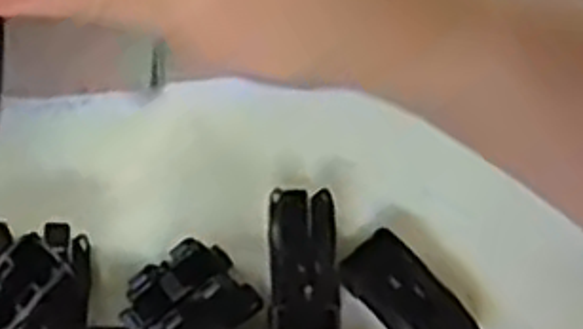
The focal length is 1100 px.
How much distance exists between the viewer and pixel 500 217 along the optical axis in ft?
1.177

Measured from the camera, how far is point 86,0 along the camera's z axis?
0.222 meters

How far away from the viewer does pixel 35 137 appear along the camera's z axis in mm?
349

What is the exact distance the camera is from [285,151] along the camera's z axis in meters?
0.358

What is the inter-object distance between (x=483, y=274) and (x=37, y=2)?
0.191m

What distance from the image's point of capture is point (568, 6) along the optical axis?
28.5 centimetres

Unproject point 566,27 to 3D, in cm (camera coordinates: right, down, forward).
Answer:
(6.7, -3.3, 27.9)

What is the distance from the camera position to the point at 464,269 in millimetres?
357

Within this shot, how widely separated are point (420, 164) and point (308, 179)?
3.7 cm

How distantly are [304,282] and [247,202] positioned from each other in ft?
0.106

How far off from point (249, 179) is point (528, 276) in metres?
0.094

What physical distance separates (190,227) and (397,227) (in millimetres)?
67

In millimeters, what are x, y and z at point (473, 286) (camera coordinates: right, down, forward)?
(58, 39, 355)

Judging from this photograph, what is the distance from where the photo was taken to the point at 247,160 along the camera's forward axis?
356 millimetres

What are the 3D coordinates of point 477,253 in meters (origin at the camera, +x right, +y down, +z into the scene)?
(0.059, 0.029, 0.358)

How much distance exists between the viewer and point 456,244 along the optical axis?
1.176 ft

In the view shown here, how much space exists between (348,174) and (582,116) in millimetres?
94

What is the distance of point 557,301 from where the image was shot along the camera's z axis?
0.356 meters
